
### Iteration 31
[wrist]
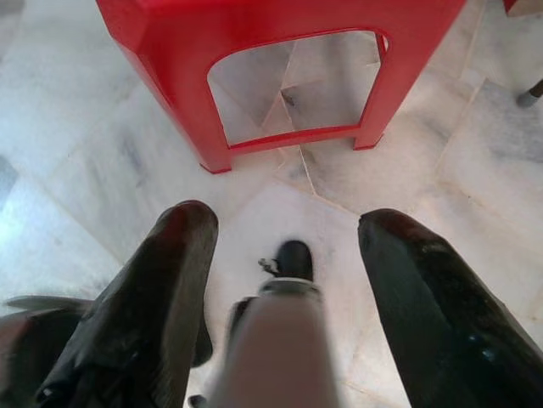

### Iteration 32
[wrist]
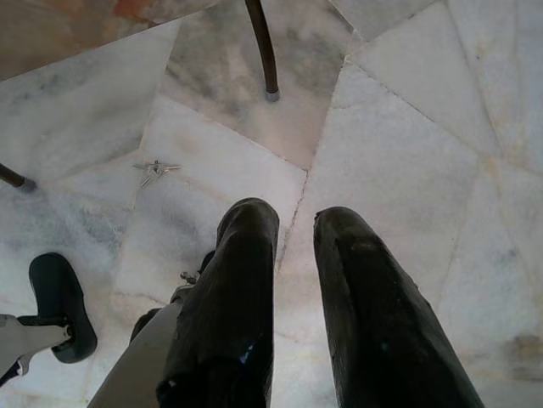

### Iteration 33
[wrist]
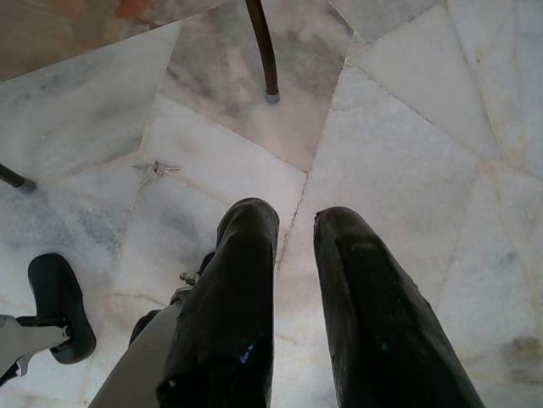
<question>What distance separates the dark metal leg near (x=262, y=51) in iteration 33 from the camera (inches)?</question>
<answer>21.4 inches</answer>
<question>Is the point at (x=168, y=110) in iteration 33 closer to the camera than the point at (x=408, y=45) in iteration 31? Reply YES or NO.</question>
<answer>NO</answer>
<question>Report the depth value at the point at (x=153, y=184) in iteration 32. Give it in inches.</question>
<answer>25.4 inches</answer>
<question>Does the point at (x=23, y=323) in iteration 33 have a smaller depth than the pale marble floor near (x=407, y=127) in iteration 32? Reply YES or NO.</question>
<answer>YES</answer>
